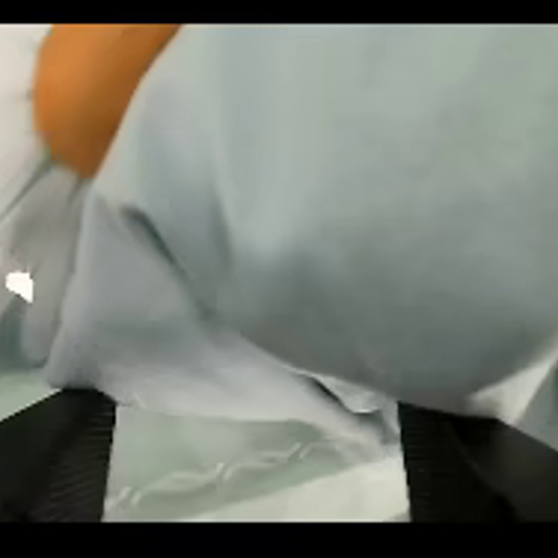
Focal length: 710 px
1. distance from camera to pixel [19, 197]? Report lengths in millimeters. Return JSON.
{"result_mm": 132}
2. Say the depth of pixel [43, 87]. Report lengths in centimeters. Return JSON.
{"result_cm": 12.4}
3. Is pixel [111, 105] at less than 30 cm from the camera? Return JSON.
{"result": true}
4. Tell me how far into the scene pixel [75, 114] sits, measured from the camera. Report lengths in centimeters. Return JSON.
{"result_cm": 12.8}
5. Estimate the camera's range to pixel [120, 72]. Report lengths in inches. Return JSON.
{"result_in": 5.1}
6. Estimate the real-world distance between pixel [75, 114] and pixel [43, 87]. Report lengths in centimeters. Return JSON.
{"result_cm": 0.7}
